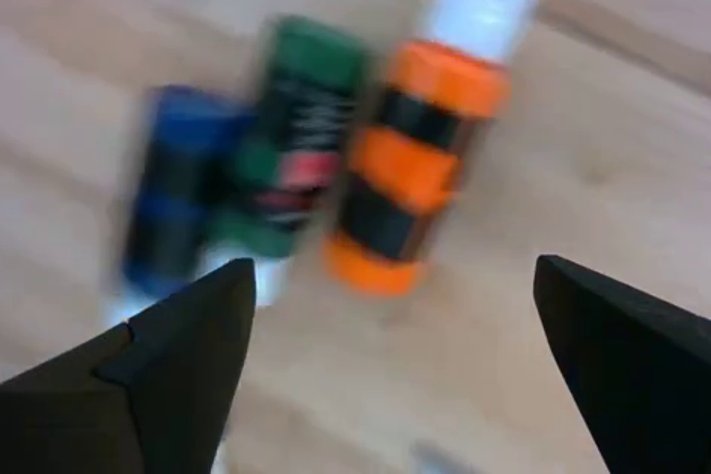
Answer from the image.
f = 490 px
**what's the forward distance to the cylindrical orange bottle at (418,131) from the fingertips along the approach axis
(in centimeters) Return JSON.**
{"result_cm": 4.2}

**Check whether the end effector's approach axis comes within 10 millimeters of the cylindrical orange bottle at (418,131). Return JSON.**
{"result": false}

